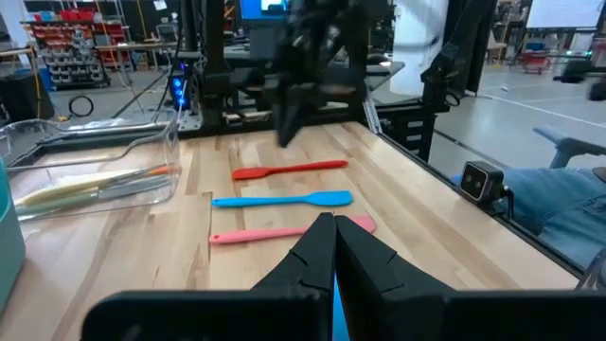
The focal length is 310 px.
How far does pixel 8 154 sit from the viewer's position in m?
0.524

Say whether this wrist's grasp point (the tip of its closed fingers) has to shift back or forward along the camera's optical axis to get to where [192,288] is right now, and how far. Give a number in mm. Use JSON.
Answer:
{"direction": "forward", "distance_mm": 165}

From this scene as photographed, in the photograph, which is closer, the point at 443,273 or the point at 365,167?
the point at 443,273

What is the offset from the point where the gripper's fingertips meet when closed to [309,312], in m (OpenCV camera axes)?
(-0.010, -0.003, -0.075)

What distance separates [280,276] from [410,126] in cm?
88.9

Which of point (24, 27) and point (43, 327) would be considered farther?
point (24, 27)

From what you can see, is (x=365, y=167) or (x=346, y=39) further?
(x=365, y=167)

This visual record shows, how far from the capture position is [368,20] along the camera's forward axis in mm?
310

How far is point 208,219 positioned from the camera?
0.354 metres

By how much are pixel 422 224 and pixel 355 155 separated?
0.166m

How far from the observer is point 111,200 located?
39.9cm

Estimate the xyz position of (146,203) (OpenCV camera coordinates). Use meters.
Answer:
(-0.202, 0.037, 0.386)

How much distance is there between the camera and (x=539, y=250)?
292mm

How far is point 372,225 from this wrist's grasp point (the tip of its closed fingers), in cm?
22.8

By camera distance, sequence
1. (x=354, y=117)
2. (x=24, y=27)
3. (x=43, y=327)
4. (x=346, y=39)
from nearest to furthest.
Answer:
(x=43, y=327) < (x=346, y=39) < (x=354, y=117) < (x=24, y=27)

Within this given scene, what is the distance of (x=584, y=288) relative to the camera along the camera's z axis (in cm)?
24.6

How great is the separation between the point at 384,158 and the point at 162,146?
0.370 meters

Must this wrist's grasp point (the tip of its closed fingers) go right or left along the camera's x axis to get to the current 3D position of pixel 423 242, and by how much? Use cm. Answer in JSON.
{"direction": "right", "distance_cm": 10.7}

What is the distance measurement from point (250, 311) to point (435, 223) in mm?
326

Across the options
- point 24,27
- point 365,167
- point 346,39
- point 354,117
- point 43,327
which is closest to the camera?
point 43,327

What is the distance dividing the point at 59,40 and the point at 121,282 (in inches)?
168.18

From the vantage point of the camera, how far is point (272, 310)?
35mm

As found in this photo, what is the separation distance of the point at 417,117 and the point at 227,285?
75.8cm

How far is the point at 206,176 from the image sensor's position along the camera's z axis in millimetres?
433

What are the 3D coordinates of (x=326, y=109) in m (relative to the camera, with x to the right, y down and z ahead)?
(0.041, -0.128, 0.613)

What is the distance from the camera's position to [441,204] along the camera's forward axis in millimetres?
351

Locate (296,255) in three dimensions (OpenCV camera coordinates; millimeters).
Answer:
(-2, 19, 73)
